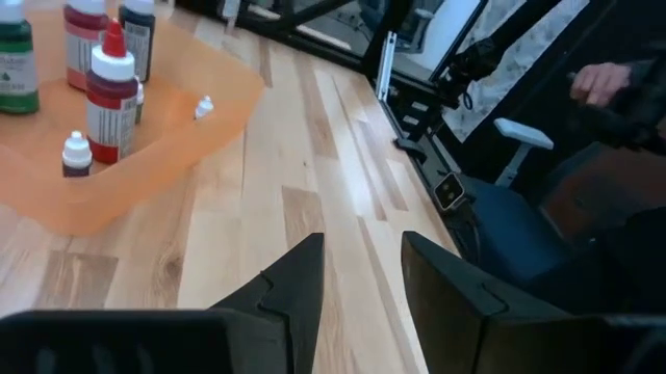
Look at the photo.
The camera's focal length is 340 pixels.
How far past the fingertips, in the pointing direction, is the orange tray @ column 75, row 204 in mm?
approx. 106 millimetres
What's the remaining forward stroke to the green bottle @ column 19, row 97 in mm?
approx. 196 millimetres
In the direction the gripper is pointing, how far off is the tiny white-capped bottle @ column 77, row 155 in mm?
approx. 145 millimetres
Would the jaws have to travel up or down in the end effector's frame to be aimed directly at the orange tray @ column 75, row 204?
down
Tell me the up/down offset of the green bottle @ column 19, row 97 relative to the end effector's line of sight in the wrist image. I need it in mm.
33 millimetres up
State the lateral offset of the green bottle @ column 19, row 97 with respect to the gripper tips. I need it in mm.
280 millimetres left
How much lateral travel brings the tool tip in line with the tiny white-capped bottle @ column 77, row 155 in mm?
203 millimetres left
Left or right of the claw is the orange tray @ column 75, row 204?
left
